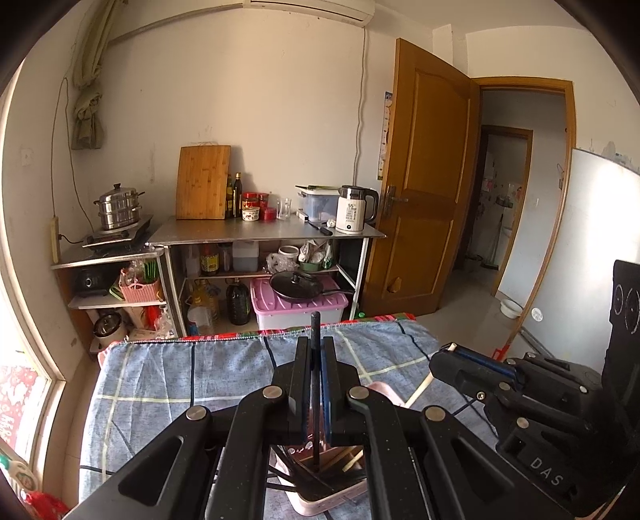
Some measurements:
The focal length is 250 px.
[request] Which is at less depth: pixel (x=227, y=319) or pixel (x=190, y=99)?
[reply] Pixel (x=190, y=99).
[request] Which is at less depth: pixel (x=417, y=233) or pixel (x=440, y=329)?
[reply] Pixel (x=417, y=233).
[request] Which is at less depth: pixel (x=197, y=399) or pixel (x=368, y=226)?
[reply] Pixel (x=197, y=399).
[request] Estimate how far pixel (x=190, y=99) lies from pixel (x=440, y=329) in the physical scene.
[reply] 2.36 m.
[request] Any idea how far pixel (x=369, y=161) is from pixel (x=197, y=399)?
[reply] 1.66 m.
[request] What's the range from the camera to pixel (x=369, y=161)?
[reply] 1.53 m.
